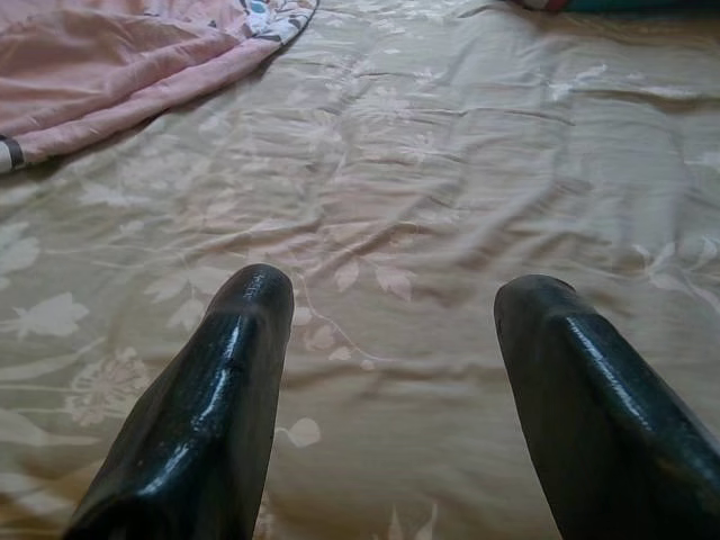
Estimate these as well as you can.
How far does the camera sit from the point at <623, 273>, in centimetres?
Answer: about 40.0 cm
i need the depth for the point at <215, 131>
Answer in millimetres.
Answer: about 531 mm
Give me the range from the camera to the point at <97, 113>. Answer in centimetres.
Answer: about 50.6 cm
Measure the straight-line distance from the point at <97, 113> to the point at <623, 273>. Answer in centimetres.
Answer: about 57.2 cm
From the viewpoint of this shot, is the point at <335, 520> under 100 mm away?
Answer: no
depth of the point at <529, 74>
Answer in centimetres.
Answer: about 65.7 cm
